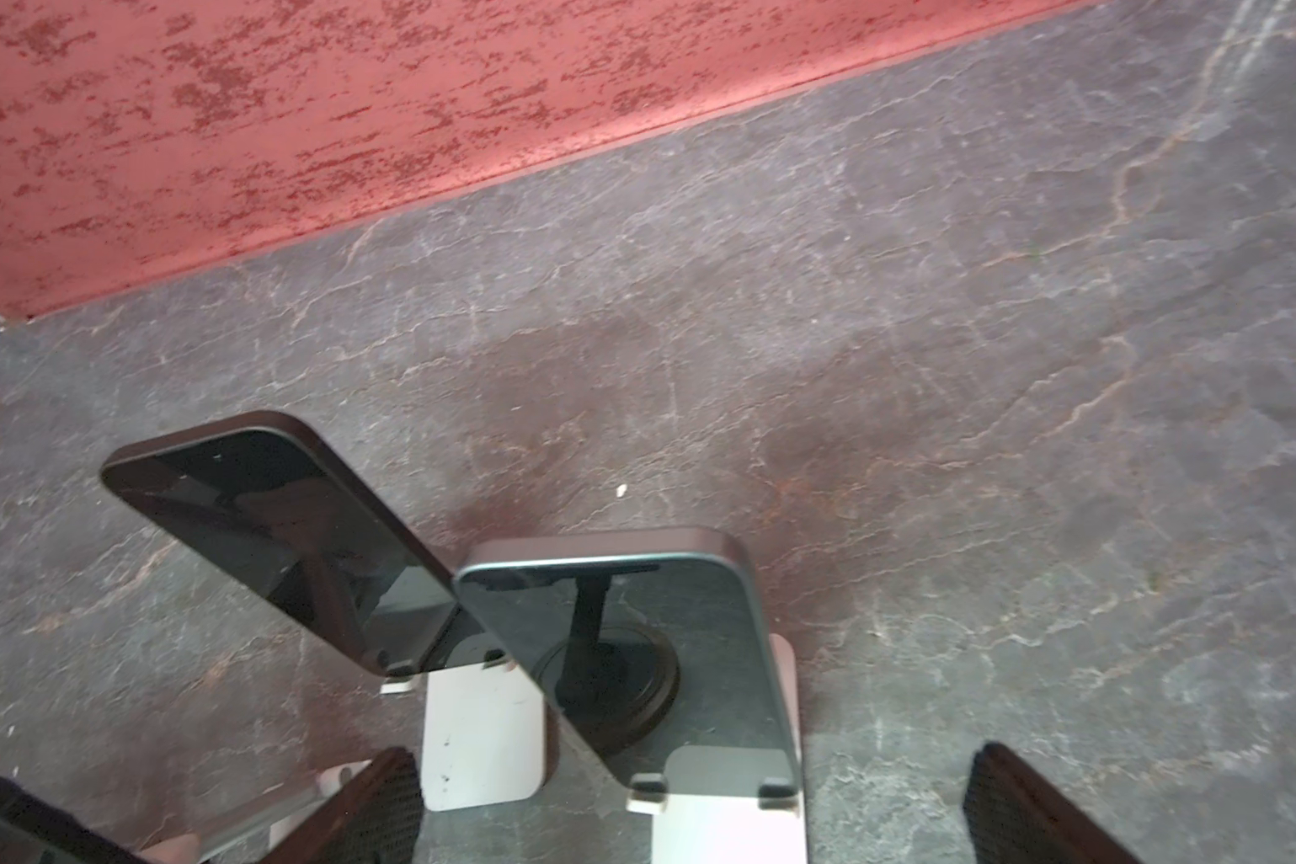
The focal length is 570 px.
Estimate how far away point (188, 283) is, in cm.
52.7
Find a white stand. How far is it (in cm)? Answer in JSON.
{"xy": [725, 845], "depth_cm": 24.6}
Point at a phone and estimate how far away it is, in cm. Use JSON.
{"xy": [242, 483], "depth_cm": 17.9}
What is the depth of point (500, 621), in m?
0.141
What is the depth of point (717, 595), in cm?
12.5
